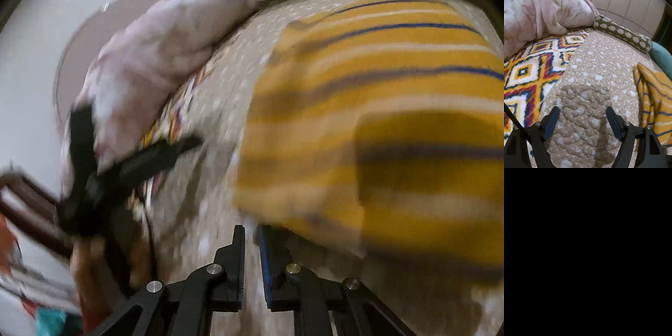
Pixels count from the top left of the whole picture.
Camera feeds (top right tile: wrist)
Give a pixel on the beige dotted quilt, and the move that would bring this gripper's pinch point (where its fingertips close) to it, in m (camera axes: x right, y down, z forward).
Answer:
(596, 80), offset (0.026, -0.047, 0.035)

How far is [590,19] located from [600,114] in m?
0.494

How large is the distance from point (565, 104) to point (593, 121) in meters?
0.052

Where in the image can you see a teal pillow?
(666, 60)

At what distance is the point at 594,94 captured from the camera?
0.143 meters

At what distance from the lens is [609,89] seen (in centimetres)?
15.9

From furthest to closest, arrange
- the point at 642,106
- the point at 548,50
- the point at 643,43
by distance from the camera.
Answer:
the point at 643,43, the point at 548,50, the point at 642,106

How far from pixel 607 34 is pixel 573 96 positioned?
0.462 m

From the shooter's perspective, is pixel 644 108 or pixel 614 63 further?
pixel 614 63

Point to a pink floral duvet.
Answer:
(518, 19)

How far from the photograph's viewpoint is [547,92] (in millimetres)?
128

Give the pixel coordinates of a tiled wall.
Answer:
(628,11)

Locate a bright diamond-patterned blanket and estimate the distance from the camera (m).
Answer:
(518, 77), 0.128 m

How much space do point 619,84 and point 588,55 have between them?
112 mm

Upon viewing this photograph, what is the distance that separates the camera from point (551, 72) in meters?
0.155

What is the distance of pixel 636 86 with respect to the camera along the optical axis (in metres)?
0.190

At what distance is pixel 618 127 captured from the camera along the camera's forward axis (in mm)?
72

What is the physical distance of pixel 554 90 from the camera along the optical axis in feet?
0.429

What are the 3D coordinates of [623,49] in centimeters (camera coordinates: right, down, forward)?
(16.5, -15.9, 32.0)

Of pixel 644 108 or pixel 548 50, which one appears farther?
pixel 548 50

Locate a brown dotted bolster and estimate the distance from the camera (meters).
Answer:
[622,32], 0.367 meters

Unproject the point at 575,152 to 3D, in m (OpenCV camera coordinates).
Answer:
(-0.015, 0.093, 0.078)

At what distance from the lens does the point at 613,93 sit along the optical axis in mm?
155
